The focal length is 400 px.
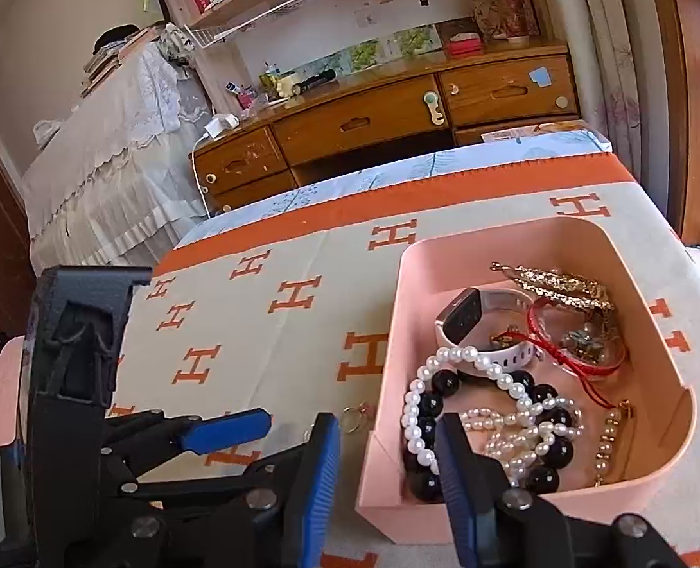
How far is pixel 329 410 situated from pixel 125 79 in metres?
1.597

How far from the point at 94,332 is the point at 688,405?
7.85 inches

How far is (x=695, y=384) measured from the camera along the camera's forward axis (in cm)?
14.0

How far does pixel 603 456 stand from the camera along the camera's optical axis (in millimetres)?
135

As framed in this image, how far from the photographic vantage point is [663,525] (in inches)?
3.98

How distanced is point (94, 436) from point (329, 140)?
1076mm

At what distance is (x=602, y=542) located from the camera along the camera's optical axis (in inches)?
2.22

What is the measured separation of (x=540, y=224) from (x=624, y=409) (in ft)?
0.417

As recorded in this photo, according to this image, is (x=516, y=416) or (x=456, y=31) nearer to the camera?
(x=516, y=416)

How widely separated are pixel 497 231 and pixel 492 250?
0.049 feet

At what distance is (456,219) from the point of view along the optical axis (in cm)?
35.1

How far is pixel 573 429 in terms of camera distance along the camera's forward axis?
148 mm

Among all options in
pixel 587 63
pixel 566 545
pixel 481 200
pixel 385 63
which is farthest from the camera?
pixel 385 63

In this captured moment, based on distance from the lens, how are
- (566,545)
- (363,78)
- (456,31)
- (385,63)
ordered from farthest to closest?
(385,63), (456,31), (363,78), (566,545)

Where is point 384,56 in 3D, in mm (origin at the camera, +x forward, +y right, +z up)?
(1336, 112, 887)

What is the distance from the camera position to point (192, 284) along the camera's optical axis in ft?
1.558

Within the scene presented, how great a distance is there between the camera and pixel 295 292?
359 mm

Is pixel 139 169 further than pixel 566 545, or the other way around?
pixel 139 169

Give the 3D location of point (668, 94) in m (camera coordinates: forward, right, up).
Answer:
(0.523, 0.615, 0.405)

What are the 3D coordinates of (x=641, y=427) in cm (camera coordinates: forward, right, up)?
(13.9, 13.7, -6.6)

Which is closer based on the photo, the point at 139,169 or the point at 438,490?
the point at 438,490

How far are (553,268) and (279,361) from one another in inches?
8.24

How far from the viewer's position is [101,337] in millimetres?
96
